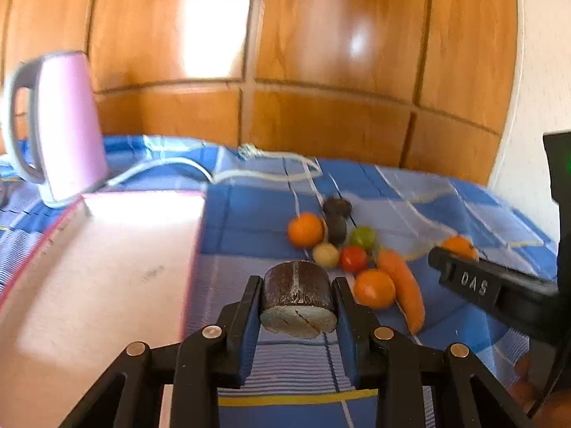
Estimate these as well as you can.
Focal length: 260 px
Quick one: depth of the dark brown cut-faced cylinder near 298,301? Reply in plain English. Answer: The dark brown cut-faced cylinder near 298,301 is at a depth of 95 mm.
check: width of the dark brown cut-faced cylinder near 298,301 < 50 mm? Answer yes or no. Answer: Yes
